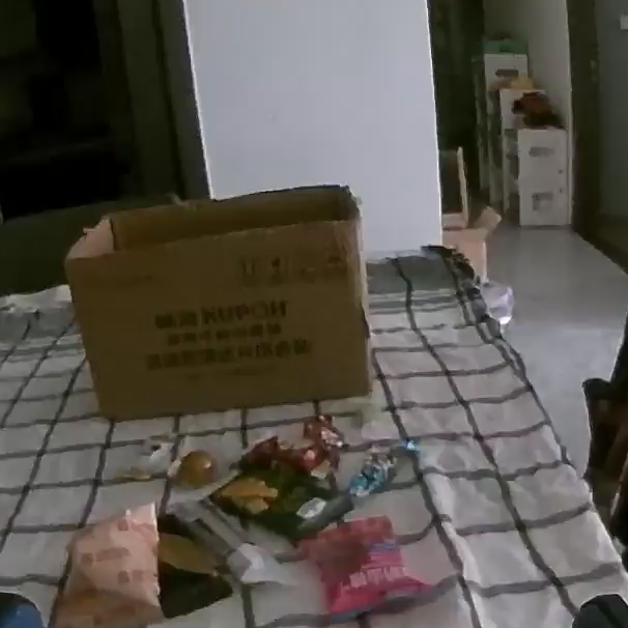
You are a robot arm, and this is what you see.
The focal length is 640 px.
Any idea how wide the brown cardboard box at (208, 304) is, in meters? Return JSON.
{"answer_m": 0.233}
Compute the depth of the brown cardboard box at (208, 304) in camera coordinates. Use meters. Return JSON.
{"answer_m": 0.490}
